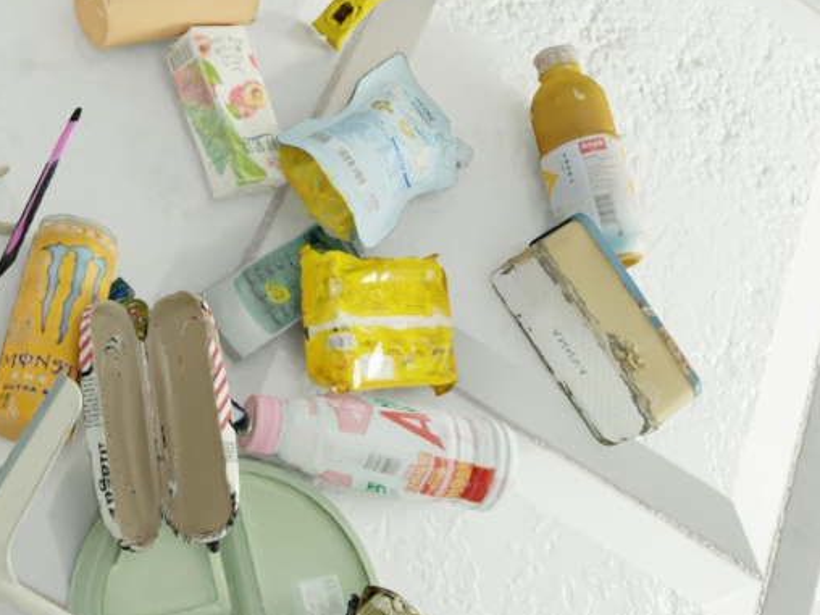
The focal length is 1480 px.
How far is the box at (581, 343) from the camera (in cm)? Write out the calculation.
Opposite edges: (534, 239), (661, 426)
Physical size ≈ 17.4 cm
Size in pixels = √((661 - 534)² + (426 - 239)²) = 226 px
Depth = focal length · physical size / size in pixels = 1480 · 17.4 / 226 = 113.9 cm
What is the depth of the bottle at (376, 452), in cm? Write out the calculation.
Opposite edges: (236, 417), (512, 462)
Physical size ≈ 19.6 cm
Size in pixels = √((512 - 236)² + (462 - 417)²) = 280 px
Depth = focal length · physical size / size in pixels = 1480 · 19.6 / 280 = 103.6 cm
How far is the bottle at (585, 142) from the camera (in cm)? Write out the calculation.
Opposite edges: (571, 46), (612, 250)
Physical size ≈ 17.0 cm
Size in pixels = √((612 - 571)² + (250 - 46)²) = 208 px
Depth = focal length · physical size / size in pixels = 1480 · 17.0 / 208 = 121.0 cm
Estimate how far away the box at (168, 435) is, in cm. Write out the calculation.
Opposite edges: (171, 293), (198, 543)
Physical size ≈ 15.9 cm
Size in pixels = √((198 - 171)² + (543 - 293)²) = 251 px
Depth = focal length · physical size / size in pixels = 1480 · 15.9 / 251 = 93.8 cm
